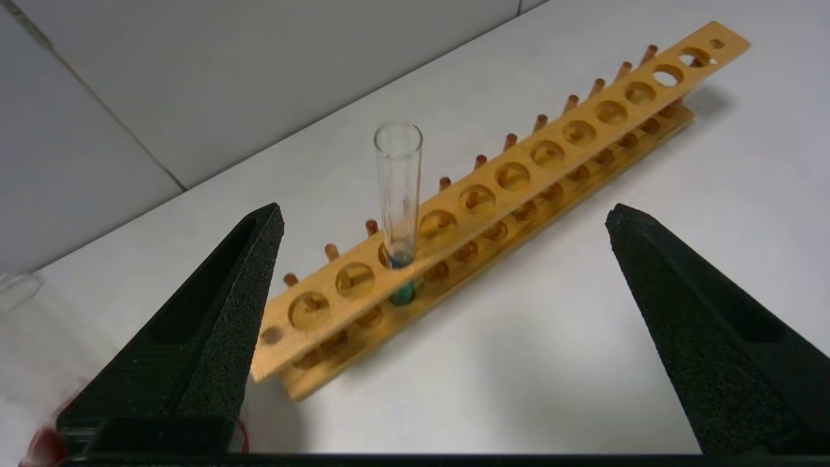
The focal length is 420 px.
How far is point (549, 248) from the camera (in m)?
0.330
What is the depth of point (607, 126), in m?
0.279
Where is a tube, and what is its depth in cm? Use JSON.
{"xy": [399, 138], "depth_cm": 15.4}
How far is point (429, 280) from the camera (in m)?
0.309
